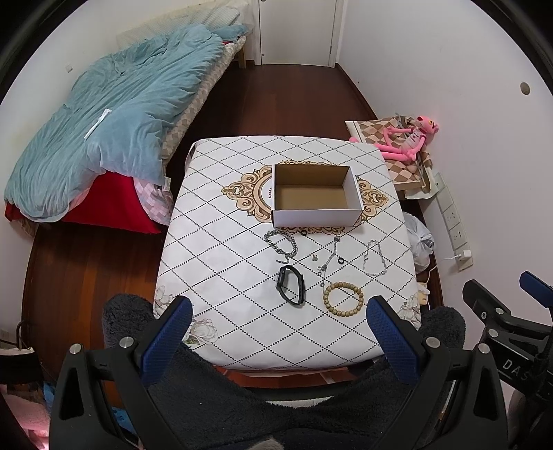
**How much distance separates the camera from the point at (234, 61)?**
In this image, the depth of the point at (234, 61) is roughly 184.9 cm.

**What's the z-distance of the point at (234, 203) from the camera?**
From the lens, the point at (234, 203) is about 48.9 cm away.

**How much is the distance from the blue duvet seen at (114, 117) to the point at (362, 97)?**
Straight-line distance, the blue duvet seen at (114, 117) to the point at (362, 97): 180.5 cm.

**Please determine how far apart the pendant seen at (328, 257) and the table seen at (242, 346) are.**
The segment joining the pendant seen at (328, 257) and the table seen at (242, 346) has a length of 24.8 cm.

